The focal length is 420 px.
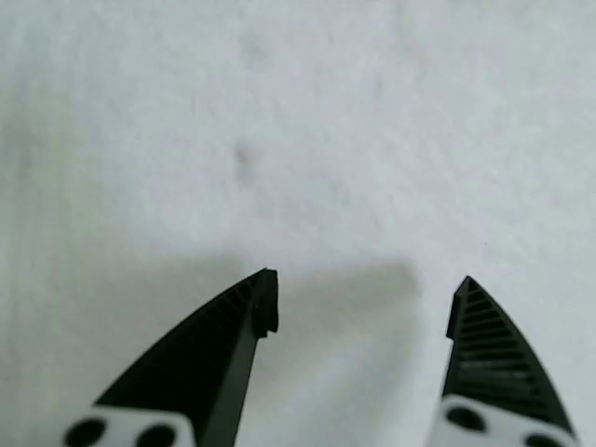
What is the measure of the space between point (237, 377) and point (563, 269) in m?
0.107

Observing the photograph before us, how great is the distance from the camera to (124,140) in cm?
14.5

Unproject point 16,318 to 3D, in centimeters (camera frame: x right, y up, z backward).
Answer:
(-9.4, -3.2, -14.0)

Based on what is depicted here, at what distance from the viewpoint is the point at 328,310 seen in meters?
0.136

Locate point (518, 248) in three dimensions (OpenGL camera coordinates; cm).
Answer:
(7.0, -0.8, -13.5)

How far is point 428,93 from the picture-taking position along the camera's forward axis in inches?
5.61

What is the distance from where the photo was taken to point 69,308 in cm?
13.9

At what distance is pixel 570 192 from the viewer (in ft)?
0.448

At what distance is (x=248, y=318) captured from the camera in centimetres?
10.7

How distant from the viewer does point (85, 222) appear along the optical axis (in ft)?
0.467

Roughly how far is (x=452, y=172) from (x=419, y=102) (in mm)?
26

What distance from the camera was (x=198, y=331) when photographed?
0.100 m

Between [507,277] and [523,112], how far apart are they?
2.17 inches

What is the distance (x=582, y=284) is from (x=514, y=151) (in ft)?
0.155

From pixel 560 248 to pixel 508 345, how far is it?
54 millimetres

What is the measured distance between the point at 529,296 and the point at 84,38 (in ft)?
0.572

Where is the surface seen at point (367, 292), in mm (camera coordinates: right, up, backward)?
(22, -23, -136)

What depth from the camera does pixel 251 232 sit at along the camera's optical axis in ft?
0.457
